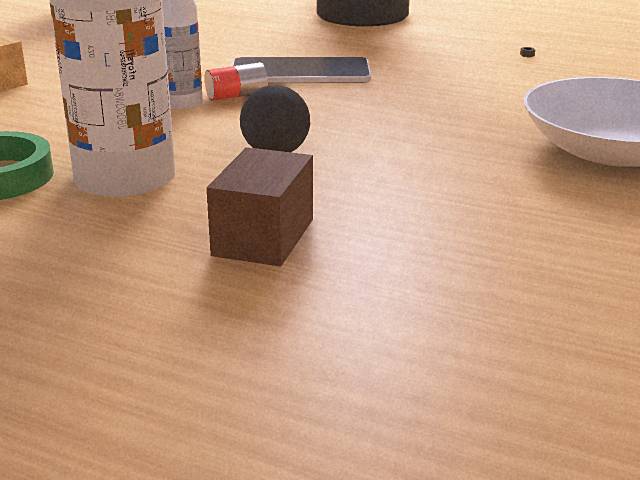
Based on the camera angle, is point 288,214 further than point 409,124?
No

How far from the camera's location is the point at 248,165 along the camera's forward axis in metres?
0.68

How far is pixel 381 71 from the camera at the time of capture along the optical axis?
1.07m

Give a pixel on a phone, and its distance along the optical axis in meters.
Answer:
[312,69], 1.052 meters

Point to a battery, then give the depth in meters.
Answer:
[235,81], 0.969 meters

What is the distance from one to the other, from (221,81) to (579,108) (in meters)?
0.37

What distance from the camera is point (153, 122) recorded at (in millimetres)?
754

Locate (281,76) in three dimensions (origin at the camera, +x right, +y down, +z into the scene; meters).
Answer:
(-0.043, -0.184, 1.030)

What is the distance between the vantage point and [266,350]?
0.57 meters

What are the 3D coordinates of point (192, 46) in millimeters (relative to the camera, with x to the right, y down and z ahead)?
(-130, -198, 935)

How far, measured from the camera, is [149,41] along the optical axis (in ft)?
2.38

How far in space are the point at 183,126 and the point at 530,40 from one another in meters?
0.52

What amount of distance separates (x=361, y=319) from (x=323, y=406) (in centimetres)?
9.4

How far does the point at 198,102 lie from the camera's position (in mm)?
966

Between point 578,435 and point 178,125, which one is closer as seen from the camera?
point 578,435

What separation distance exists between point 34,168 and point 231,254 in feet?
0.71

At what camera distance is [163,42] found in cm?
74.7

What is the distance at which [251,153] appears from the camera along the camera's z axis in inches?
27.76
